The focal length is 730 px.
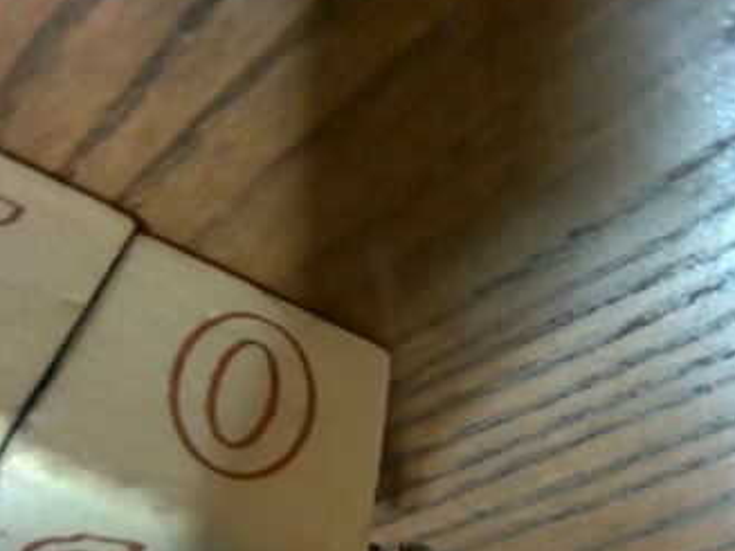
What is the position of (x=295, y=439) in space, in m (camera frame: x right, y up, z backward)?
(-0.007, -0.016, -0.070)

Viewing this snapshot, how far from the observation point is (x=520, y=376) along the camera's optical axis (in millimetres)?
84

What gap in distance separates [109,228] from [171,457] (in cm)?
2.4

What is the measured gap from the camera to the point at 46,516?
61 mm

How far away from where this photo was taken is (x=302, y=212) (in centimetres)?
7.4

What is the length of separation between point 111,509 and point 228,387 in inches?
0.60

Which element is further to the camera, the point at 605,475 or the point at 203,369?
the point at 605,475

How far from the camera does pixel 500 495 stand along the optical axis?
0.319ft

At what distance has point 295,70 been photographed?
6.5cm

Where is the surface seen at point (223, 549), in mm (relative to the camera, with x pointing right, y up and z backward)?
(-12, -24, -63)

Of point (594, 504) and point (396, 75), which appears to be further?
point (594, 504)

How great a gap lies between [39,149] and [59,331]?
2.0 cm

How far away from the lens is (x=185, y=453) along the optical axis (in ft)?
0.211

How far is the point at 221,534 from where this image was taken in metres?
0.062

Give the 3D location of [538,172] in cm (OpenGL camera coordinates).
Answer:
(1.6, 1.0, -6.9)

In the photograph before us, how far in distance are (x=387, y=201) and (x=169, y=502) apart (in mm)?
34

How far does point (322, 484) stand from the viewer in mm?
69

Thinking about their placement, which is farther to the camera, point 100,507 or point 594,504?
point 594,504

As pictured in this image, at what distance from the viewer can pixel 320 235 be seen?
7.5 centimetres

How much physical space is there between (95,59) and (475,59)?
3.4 centimetres
